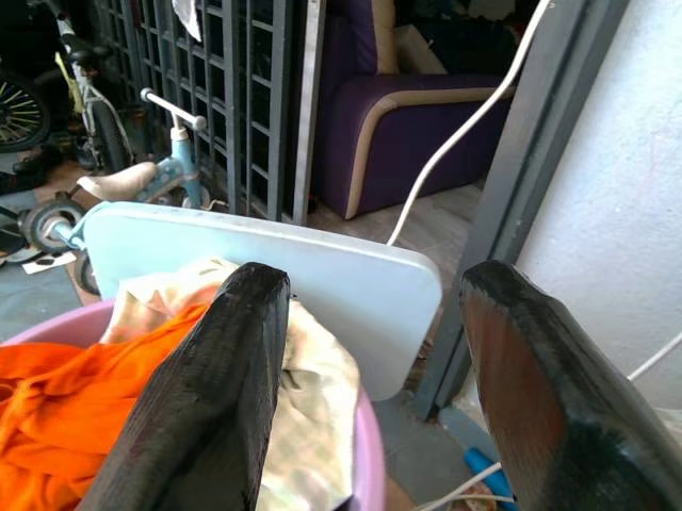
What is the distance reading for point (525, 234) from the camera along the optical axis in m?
0.714

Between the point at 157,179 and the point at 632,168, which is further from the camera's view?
the point at 157,179

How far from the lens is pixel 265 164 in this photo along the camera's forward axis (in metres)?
1.336

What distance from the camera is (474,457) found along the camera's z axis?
0.883 m

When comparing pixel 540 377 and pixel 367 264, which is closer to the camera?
pixel 540 377

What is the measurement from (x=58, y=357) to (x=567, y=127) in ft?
2.152

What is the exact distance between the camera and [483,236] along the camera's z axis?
28.76 inches

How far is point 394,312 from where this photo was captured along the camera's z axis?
425 mm

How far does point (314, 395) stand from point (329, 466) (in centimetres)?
5.0

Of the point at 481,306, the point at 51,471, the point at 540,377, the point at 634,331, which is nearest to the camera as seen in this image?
the point at 540,377

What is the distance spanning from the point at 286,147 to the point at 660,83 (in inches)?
34.26

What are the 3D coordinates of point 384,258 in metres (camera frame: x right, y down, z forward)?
(0.043, 0.008, 0.409)

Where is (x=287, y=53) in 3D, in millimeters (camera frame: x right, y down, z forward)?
(-132, -501, 1100)

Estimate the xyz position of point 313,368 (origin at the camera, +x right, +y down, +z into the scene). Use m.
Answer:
(-0.020, 0.095, 0.342)

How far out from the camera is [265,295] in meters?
0.081

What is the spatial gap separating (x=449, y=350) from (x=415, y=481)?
28.1cm

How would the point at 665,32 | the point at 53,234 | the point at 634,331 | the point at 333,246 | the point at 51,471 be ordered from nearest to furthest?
the point at 51,471
the point at 333,246
the point at 665,32
the point at 634,331
the point at 53,234

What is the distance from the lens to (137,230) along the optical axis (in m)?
0.430

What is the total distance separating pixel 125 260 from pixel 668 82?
662 mm

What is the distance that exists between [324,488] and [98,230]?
327 millimetres

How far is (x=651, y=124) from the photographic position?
0.549 metres

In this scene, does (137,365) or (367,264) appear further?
(367,264)

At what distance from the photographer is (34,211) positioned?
4.027 feet
